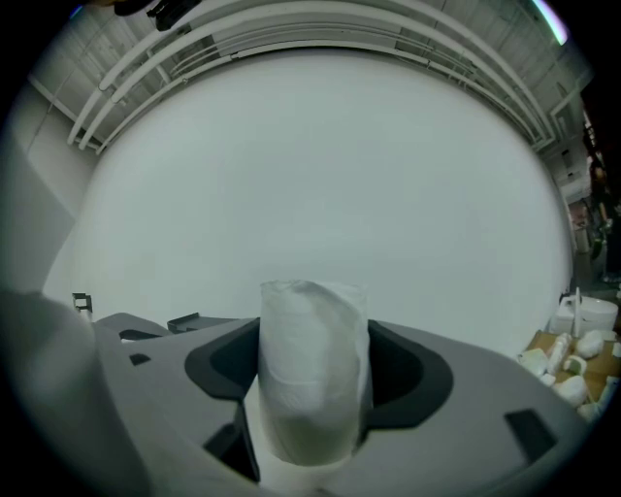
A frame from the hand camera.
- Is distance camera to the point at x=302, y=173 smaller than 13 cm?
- no
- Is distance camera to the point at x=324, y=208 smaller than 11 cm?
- no
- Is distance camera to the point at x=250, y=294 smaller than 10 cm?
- no
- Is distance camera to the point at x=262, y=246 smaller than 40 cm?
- yes
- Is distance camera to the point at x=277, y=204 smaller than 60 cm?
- yes
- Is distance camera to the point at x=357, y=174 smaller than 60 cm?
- yes
